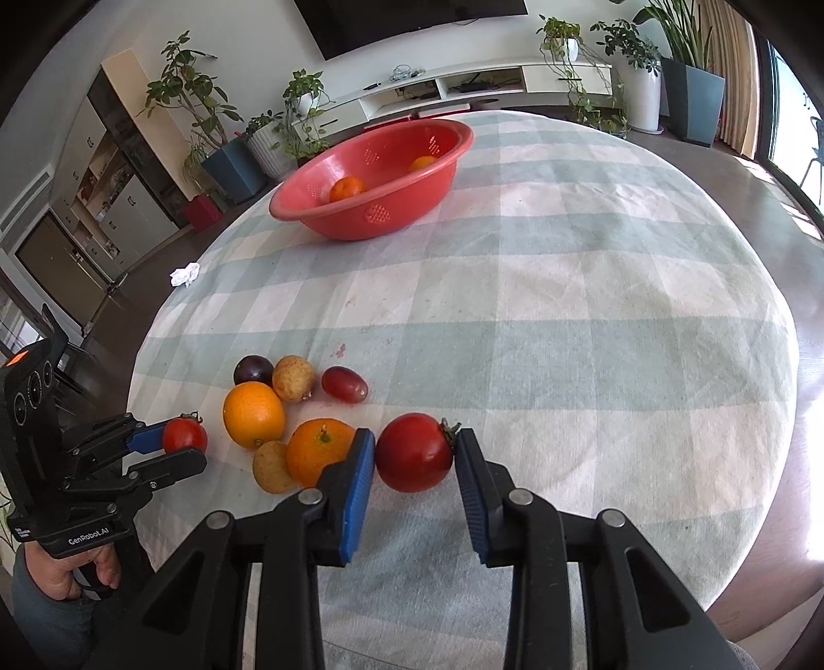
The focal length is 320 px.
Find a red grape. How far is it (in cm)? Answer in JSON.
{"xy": [344, 383], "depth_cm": 16.4}
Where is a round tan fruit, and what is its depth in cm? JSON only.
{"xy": [292, 379], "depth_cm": 17.2}
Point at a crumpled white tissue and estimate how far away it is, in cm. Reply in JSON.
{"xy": [186, 275], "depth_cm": 35.1}
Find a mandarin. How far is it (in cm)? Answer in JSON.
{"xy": [320, 451], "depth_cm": 13.1}
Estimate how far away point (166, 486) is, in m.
0.133
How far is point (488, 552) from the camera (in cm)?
6.6
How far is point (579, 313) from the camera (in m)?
0.158
